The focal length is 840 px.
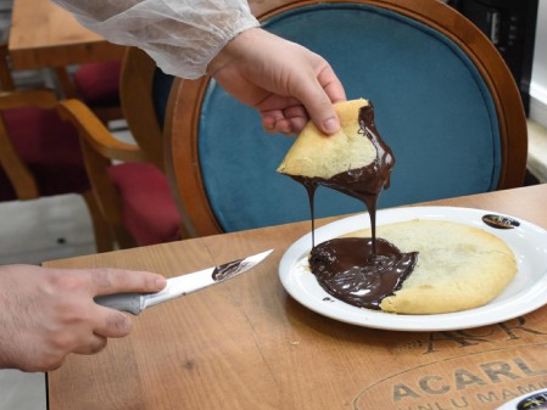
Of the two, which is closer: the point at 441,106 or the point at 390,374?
the point at 390,374

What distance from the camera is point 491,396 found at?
870 mm

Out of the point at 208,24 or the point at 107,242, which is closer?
the point at 208,24

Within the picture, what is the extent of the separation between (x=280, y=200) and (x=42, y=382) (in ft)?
4.53

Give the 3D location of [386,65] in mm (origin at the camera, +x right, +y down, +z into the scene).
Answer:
(227, -281, 1675)

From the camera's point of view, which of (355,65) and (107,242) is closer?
(355,65)

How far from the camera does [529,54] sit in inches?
104

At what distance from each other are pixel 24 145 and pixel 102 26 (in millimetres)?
1596

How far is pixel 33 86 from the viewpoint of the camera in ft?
16.8

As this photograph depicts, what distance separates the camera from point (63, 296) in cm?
90

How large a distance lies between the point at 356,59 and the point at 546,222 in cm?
58

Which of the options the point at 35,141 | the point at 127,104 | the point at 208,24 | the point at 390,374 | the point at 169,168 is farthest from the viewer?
the point at 35,141

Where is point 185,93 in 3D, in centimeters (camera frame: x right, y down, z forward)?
(-16, -20, 154)

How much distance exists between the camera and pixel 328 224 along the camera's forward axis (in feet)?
4.25

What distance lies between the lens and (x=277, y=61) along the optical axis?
1.27m

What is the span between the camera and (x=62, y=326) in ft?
2.92

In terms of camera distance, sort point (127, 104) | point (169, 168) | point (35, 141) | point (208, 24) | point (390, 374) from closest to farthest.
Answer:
1. point (390, 374)
2. point (208, 24)
3. point (169, 168)
4. point (127, 104)
5. point (35, 141)

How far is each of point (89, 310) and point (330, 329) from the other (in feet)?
0.97

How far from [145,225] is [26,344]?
1.41 metres

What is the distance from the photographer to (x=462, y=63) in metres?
1.64

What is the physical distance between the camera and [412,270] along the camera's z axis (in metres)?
1.07

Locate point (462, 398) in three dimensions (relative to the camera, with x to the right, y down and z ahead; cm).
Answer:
(20, 20, 87)

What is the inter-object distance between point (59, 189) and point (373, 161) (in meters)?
1.95
